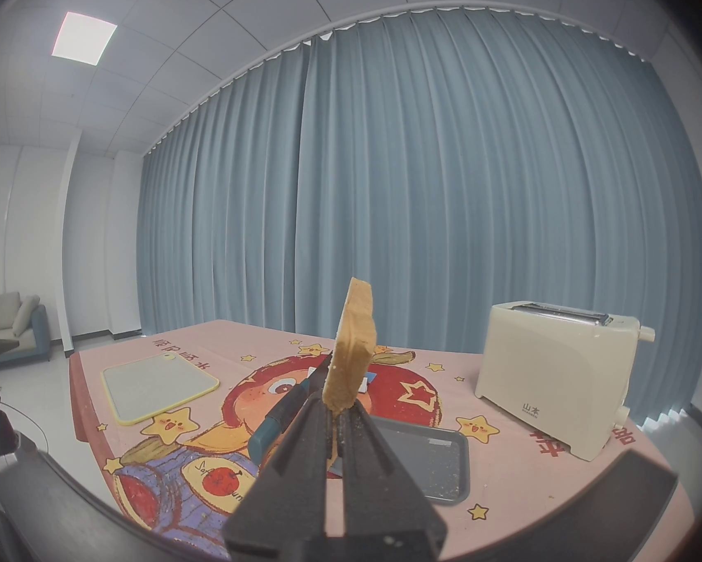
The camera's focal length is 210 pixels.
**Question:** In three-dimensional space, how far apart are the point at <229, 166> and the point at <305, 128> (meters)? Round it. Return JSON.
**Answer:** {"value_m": 0.72}

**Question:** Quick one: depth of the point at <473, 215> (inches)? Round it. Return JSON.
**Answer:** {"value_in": 36}

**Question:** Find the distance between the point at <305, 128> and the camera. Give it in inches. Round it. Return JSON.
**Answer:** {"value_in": 45}

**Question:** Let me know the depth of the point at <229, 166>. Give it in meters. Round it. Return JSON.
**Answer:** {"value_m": 1.40}

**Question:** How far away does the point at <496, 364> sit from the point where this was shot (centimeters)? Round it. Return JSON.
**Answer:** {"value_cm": 29}

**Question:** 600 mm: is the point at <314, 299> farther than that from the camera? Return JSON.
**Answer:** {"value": true}

